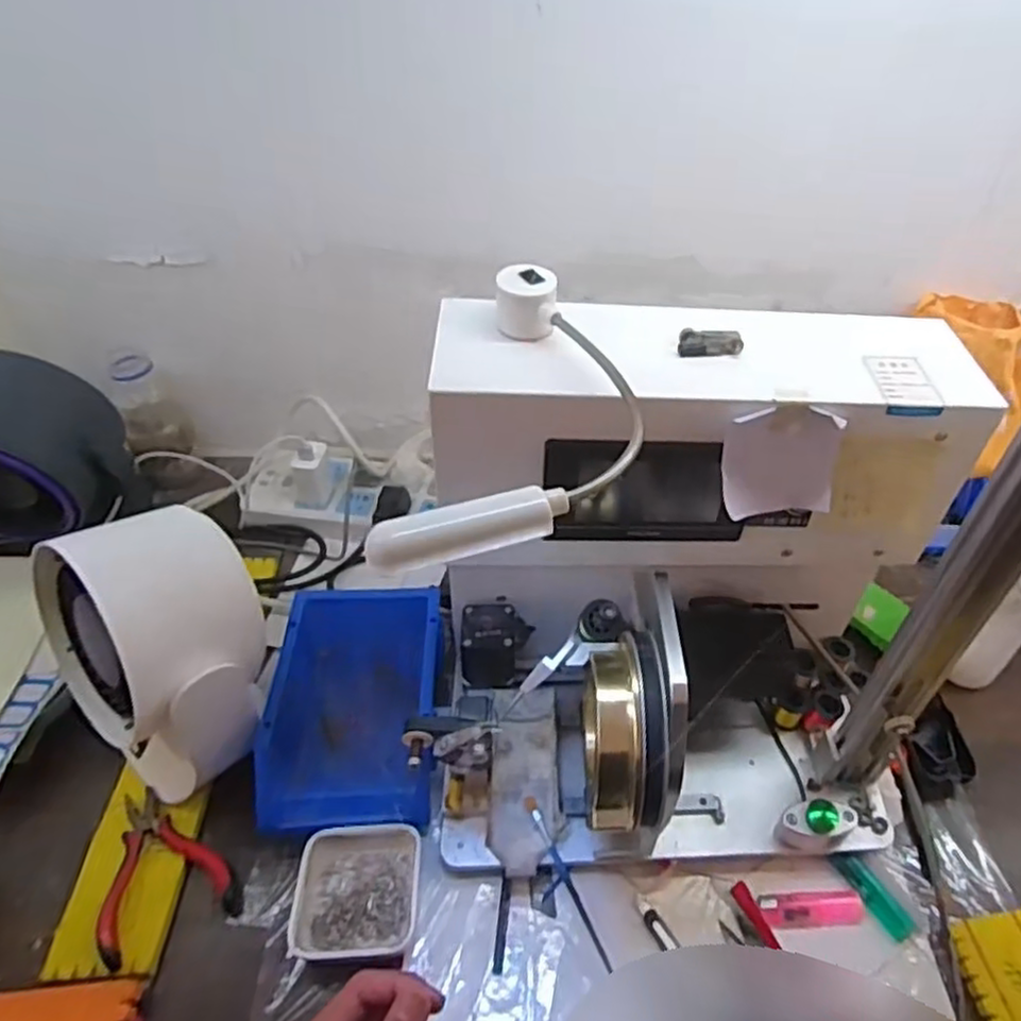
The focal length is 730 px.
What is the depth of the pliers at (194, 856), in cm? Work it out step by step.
Edge pixels: (148, 792), (110, 974)
Physical size across the view ≈ 13.5 cm
Apparent size = √((148 − 110)² + (974 − 792)²) = 186 px
Depth = focal length × physical size / apparent size = 730 × 13.5 / 186 = 53.0 cm
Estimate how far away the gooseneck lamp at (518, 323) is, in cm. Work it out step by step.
Edge pixels: (538, 265), (383, 572)
Physical size across the view ≈ 17.7 cm
Apparent size = √((538 − 383)² + (572 − 265)²) = 344 px
Depth = focal length × physical size / apparent size = 730 × 17.7 / 344 = 37.6 cm
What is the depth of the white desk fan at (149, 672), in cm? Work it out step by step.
Edge pixels: (99, 525), (191, 796)
Physical size across the view ≈ 21.5 cm
Apparent size = √((191 − 99)² + (796 − 525)²) = 286 px
Depth = focal length × physical size / apparent size = 730 × 21.5 / 286 = 54.9 cm
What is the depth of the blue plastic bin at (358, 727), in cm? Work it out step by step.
Edge pixels: (347, 589), (347, 826)
Physical size across the view ≈ 19.1 cm
Apparent size = 826 − 589 = 237 px
Depth = focal length × physical size / apparent size = 730 × 19.1 / 237 = 58.8 cm
